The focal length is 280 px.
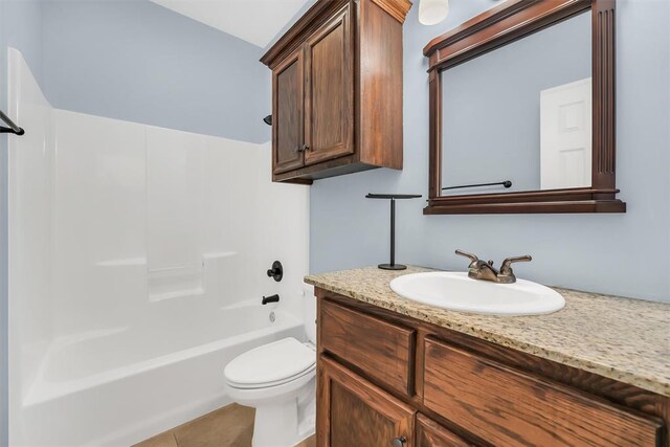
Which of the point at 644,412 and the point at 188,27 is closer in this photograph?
the point at 644,412

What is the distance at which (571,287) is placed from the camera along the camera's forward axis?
88 centimetres

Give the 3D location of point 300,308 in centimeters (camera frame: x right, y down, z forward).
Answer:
(-25, 63, 206)

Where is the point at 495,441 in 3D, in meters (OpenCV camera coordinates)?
(0.32, 0.44, 0.56)

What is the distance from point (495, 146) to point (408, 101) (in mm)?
468

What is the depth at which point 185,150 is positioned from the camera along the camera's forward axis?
2244 millimetres

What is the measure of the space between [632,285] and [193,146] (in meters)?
2.63

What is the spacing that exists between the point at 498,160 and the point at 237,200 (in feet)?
6.94

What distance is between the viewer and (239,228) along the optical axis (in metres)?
2.54

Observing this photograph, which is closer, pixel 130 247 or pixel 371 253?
pixel 371 253

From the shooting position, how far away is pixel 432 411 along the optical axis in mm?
673

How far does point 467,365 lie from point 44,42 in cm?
288

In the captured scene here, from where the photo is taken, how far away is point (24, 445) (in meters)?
1.14

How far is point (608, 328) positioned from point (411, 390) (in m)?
0.45

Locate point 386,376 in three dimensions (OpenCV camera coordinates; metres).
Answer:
(0.14, 0.43, 0.77)

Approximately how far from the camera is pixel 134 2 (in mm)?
2059

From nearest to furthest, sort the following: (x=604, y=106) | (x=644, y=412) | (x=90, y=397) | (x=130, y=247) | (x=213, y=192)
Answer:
(x=644, y=412) → (x=604, y=106) → (x=90, y=397) → (x=130, y=247) → (x=213, y=192)

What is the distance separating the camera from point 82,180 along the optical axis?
1.87 m

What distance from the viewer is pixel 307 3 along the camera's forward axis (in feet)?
6.64

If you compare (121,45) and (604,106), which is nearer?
(604,106)

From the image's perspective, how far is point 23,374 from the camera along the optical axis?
4.02 ft

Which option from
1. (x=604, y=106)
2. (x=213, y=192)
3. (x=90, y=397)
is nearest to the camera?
(x=604, y=106)

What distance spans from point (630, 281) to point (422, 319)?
0.63 meters
